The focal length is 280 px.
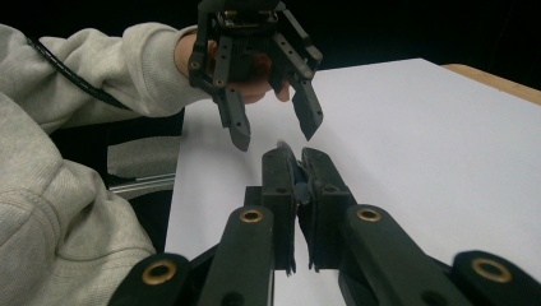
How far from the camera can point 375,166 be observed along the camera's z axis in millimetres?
294

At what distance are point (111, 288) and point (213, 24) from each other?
0.733 feet

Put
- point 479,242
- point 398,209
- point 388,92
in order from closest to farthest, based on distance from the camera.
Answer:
point 479,242, point 398,209, point 388,92

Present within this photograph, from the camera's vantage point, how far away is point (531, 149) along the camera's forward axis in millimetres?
303

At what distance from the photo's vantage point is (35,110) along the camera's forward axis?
316 millimetres

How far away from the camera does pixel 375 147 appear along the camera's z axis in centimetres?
32.3

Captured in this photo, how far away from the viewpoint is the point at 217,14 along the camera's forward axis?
214 millimetres

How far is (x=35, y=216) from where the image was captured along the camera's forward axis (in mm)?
185

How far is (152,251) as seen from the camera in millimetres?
261

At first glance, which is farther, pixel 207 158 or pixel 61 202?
pixel 207 158

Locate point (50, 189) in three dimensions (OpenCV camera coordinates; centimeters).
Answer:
(-16.9, 2.7, 21.2)

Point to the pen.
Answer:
[297,186]

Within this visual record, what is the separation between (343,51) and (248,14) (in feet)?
2.824

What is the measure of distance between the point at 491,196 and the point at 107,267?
1.115 ft

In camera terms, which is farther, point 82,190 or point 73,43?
point 73,43

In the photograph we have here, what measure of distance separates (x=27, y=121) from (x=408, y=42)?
3.937ft

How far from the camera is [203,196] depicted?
0.269 meters

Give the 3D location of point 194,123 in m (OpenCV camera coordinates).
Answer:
(-0.108, -0.045, 0.400)
